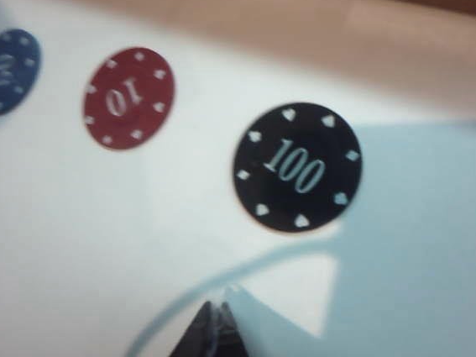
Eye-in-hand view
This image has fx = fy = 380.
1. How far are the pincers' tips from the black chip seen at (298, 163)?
Around 4.4 centimetres.
